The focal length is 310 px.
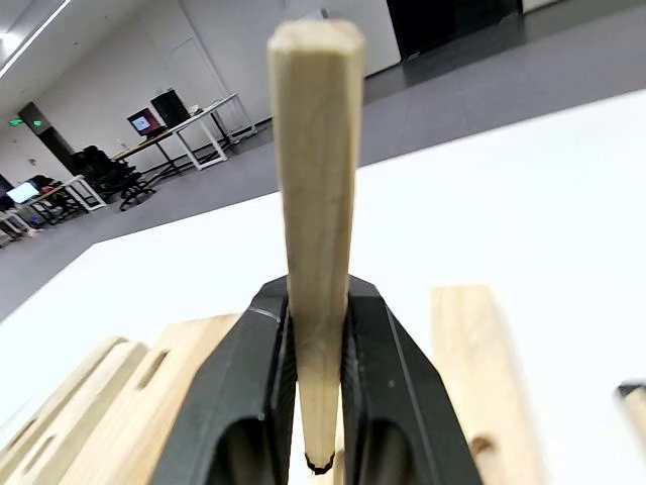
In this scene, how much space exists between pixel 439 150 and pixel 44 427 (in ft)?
1.633

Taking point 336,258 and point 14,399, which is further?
point 14,399

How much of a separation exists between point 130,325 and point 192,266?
105 millimetres

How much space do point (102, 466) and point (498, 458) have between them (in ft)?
0.737

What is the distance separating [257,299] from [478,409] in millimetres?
123

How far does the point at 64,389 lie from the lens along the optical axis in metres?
0.285

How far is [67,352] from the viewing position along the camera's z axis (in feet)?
1.277

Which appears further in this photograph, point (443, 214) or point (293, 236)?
point (443, 214)

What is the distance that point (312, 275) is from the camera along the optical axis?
65 millimetres

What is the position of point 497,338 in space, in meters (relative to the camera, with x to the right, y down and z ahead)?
(0.094, 0.042, 0.164)

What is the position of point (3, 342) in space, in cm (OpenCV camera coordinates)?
(-55.0, 14.2, 51.8)

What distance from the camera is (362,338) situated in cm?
6.6

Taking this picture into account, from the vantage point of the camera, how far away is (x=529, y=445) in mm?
124

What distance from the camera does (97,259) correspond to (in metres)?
0.677

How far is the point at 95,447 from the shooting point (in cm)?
20.5

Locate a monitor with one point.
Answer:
(145, 122)

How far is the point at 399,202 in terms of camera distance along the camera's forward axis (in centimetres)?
33.4

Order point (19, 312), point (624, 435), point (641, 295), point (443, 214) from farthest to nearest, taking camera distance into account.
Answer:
point (19, 312)
point (443, 214)
point (641, 295)
point (624, 435)
